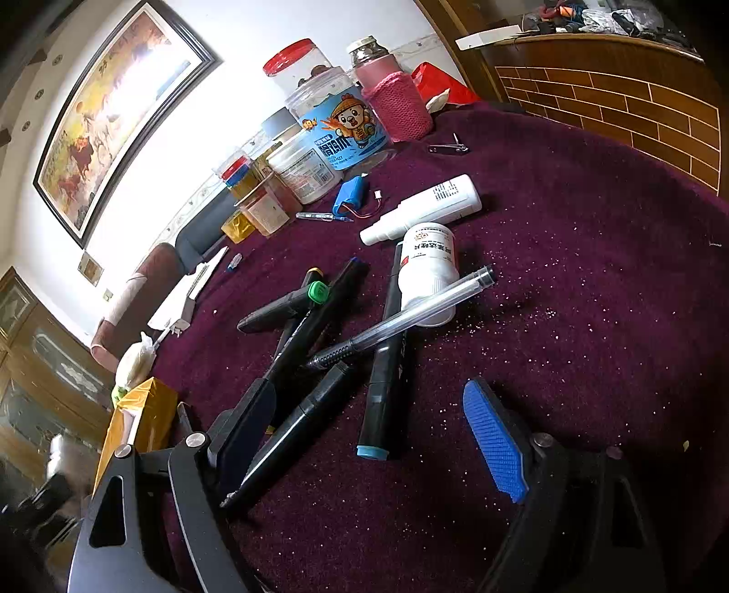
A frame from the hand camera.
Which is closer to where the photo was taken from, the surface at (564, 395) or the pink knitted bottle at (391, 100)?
the surface at (564, 395)
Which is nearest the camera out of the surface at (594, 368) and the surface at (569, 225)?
the surface at (594, 368)
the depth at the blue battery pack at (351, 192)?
31.1 centimetres
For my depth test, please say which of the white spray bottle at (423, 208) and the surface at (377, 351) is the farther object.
the white spray bottle at (423, 208)
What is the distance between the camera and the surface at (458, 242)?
18.7 centimetres
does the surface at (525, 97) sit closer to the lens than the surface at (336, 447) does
no
